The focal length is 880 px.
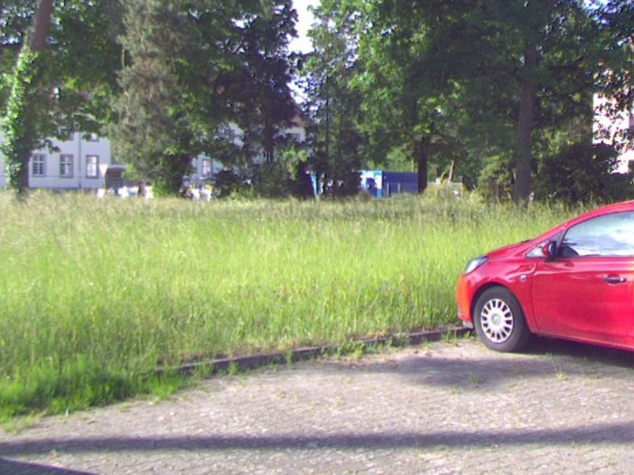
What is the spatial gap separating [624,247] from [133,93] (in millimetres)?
17050

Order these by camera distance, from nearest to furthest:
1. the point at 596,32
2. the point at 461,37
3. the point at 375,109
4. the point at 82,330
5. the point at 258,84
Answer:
the point at 82,330 → the point at 596,32 → the point at 461,37 → the point at 258,84 → the point at 375,109

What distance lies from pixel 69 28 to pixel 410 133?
2862 cm

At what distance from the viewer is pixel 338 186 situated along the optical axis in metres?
54.2

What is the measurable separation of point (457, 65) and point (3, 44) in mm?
15195

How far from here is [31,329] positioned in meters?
6.95

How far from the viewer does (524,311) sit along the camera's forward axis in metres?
8.05

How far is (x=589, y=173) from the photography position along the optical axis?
3791cm

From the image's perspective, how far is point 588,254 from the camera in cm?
749

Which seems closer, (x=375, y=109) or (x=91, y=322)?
(x=91, y=322)

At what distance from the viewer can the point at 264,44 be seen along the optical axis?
180 feet

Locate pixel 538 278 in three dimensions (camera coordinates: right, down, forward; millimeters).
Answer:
(1992, 357, 7860)

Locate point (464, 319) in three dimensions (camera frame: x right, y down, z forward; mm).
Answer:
(1529, 814, 9099)

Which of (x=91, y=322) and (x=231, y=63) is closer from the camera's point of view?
(x=91, y=322)

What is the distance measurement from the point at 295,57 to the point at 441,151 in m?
11.3

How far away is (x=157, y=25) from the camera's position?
21.8 m

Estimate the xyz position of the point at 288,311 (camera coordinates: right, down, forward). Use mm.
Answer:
(-250, 678, 8500)

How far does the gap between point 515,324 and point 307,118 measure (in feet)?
150

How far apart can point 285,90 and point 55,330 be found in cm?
4827

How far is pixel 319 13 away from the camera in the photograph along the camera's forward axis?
53118mm

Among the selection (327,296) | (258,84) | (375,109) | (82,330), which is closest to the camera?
(82,330)

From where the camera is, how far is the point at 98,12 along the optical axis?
86.8ft
